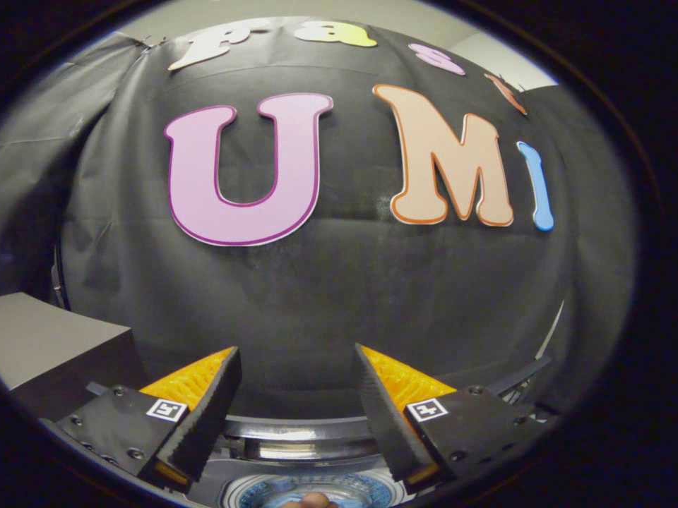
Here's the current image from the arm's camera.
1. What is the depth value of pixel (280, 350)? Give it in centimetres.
36.7 cm or so.
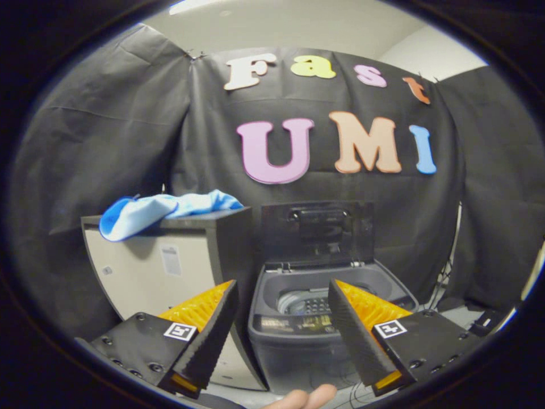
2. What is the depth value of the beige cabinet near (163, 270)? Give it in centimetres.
24.7 cm or so.
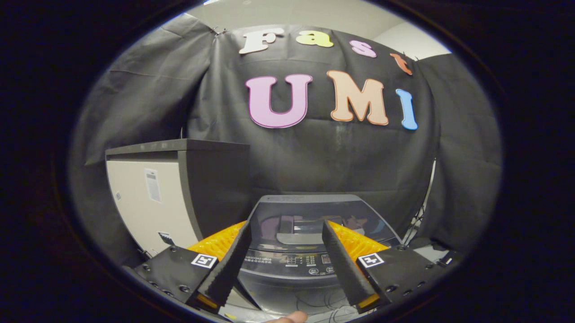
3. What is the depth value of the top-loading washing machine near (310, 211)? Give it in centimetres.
41.8 cm or so.
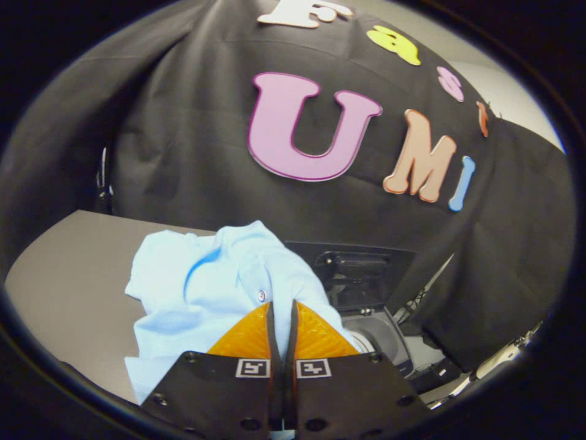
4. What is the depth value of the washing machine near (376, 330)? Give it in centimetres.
44.4 cm or so.
